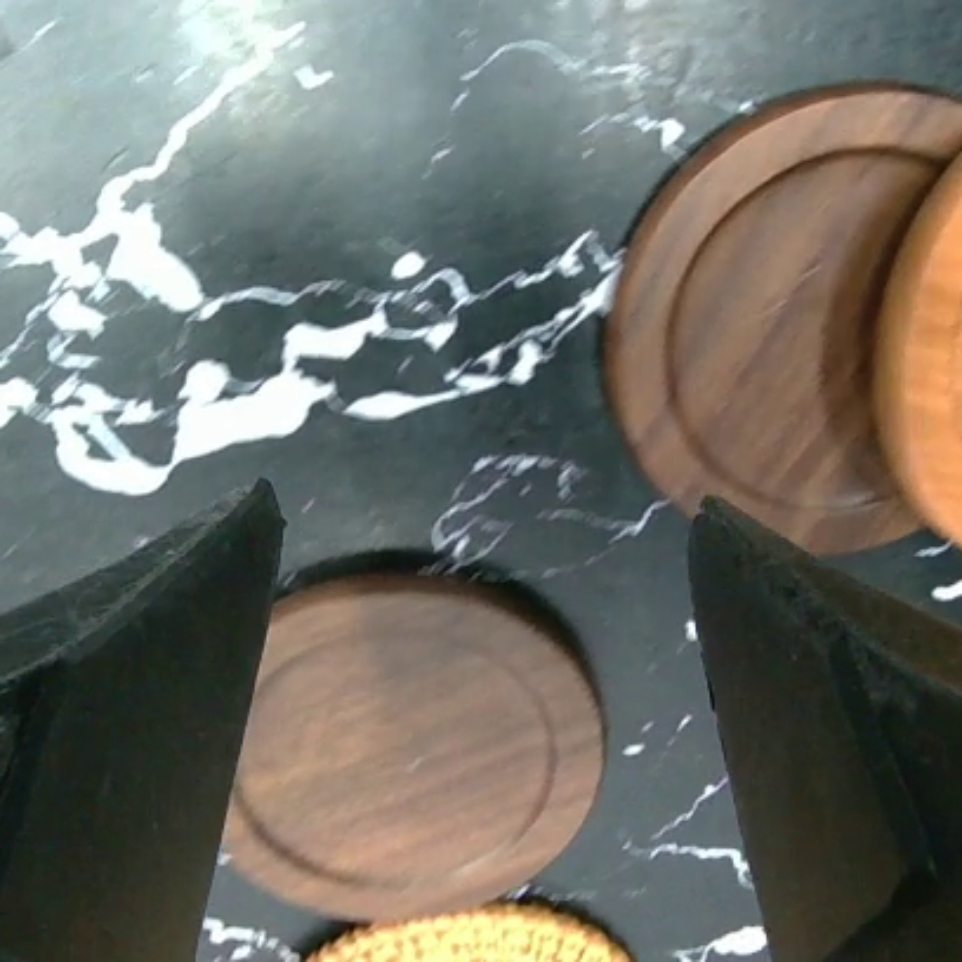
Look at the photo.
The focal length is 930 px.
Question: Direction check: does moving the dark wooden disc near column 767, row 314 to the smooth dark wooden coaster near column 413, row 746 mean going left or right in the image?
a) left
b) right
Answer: a)

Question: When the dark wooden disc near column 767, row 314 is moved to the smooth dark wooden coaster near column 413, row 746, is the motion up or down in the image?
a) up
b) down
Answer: b)

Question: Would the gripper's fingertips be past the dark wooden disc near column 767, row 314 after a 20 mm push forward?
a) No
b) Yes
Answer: a)

